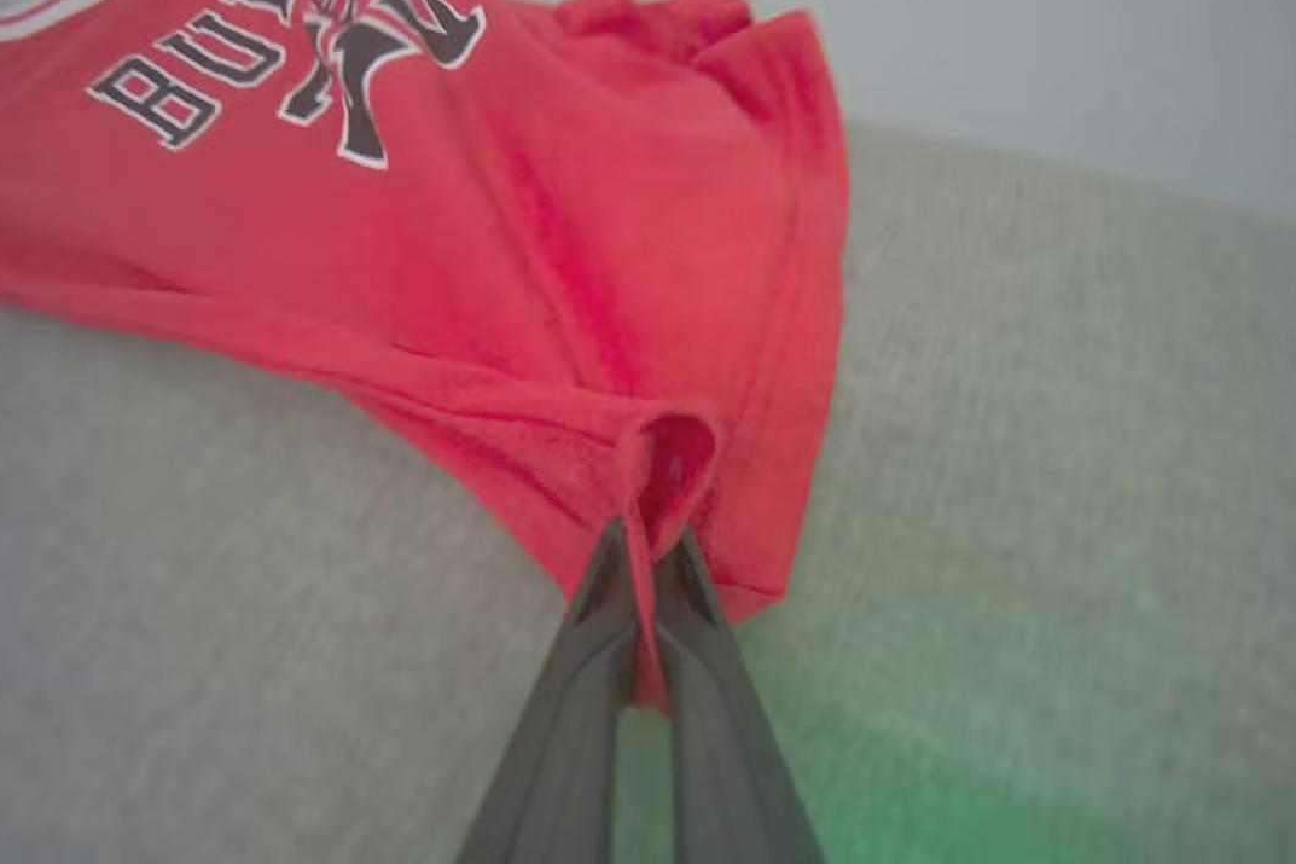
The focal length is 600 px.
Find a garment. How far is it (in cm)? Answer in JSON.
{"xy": [471, 203], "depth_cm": 16.2}
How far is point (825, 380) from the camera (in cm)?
14.0
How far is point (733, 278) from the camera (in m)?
0.151
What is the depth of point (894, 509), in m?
0.126
